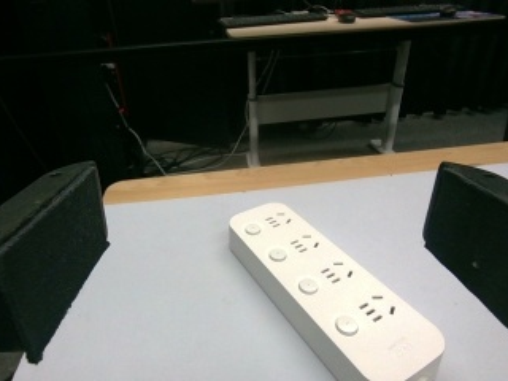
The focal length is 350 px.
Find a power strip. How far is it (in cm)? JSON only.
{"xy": [372, 337], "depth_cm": 23.2}
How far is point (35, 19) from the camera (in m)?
1.12
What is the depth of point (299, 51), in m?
2.19
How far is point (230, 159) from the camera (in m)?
2.16
